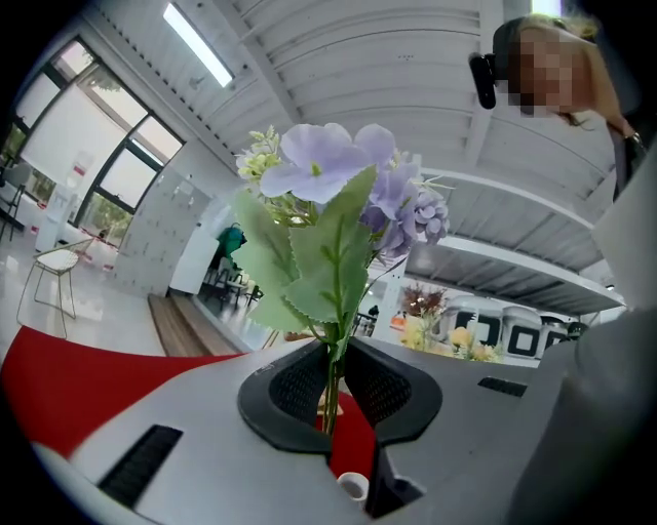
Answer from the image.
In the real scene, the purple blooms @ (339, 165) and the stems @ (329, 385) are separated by 15.2 cm, point to point.
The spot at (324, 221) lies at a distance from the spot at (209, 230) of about 324.7 cm.
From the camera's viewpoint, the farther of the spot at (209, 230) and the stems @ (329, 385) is the spot at (209, 230).
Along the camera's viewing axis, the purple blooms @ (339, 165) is 9.2 cm out.
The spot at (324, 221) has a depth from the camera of 8.2 cm.
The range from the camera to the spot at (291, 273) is 9.4 cm.
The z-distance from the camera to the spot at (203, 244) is 216.6 cm.
